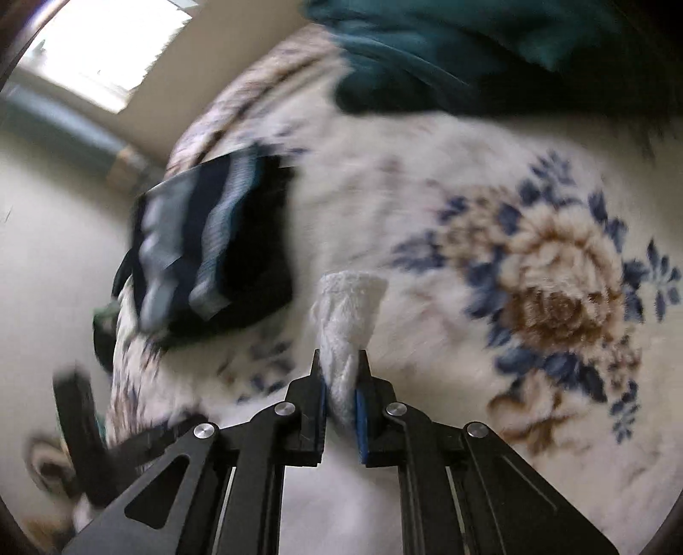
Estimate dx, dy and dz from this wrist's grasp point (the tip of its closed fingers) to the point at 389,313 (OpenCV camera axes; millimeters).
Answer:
(36, -17, 78)

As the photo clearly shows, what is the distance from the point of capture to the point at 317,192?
28.5 centimetres

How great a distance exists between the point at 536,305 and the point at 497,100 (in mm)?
190

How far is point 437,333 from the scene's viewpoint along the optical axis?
18.2 centimetres

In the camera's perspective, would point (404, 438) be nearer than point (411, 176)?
Yes

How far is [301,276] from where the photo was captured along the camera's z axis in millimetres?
264

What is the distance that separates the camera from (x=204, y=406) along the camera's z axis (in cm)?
28.3

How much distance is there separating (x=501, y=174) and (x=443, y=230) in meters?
0.076

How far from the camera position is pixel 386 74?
230 mm

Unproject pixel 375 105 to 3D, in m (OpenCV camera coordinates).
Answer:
(0.040, -0.222, 0.267)

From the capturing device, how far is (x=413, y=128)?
0.242 metres

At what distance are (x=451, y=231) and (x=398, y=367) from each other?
113 mm

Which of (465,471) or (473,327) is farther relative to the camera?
(473,327)

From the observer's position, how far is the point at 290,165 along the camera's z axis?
12.92 inches

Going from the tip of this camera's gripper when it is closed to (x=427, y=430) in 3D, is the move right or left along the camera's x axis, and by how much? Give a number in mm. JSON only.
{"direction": "right", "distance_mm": 24}

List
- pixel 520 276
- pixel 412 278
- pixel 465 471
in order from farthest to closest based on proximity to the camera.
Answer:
pixel 412 278 → pixel 520 276 → pixel 465 471

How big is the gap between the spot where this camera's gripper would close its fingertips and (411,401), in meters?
0.082

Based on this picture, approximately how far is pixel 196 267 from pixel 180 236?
7.2cm

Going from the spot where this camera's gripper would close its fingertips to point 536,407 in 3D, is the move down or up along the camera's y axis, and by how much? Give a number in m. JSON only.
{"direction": "down", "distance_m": 0.042}

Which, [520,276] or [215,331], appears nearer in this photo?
[520,276]

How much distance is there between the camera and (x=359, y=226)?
0.244 meters

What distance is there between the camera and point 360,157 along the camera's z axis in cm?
26.8

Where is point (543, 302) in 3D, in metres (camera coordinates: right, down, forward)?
(0.138, 0.010, 0.145)

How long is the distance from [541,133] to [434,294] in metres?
0.192

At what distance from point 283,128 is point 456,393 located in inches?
16.74

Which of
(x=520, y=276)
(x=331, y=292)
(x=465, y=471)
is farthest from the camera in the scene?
(x=520, y=276)

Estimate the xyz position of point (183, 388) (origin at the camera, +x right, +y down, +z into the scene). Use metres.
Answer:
(-0.232, 0.148, 0.319)
